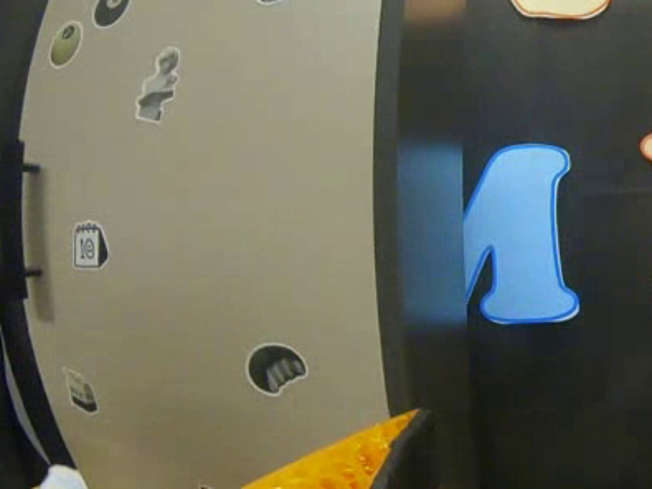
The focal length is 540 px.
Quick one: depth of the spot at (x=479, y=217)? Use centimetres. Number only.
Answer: 81.6
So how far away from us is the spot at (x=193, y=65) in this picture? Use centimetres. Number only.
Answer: 45.7
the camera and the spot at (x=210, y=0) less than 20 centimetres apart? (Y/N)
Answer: N.
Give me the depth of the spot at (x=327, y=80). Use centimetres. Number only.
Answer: 40.5
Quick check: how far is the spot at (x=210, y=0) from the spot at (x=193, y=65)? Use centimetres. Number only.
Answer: 7.0
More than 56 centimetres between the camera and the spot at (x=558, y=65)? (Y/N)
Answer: Y.
